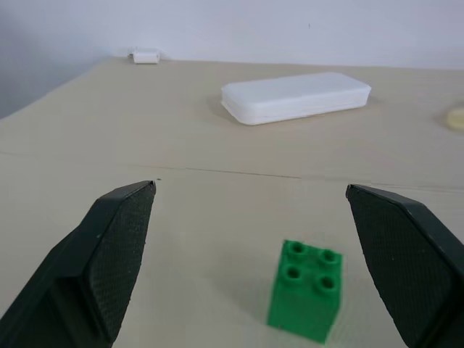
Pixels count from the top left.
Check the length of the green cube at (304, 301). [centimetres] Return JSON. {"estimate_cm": 4.9}
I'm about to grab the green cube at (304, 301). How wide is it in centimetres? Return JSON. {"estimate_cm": 3.2}
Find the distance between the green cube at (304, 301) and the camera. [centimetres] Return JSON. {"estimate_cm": 13.9}
